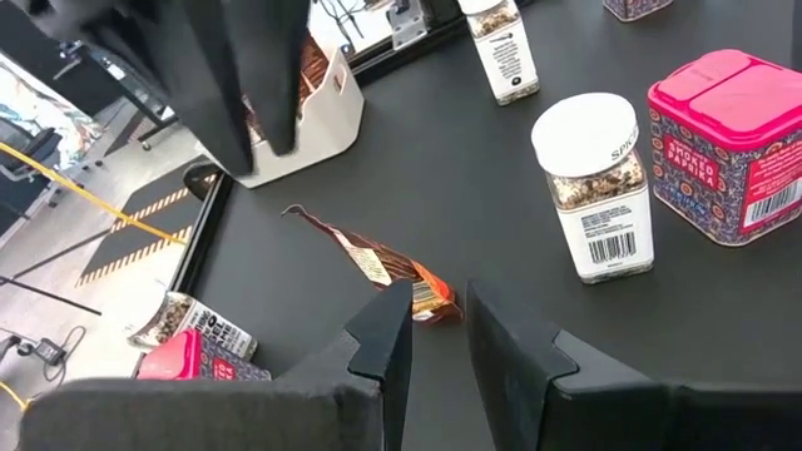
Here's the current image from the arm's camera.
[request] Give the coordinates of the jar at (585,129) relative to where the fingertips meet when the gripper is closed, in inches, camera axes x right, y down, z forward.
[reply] 2.9, -2.6, 3.0
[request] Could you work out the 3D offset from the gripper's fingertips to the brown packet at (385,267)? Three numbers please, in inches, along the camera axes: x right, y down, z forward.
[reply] -0.8, 0.1, 5.2
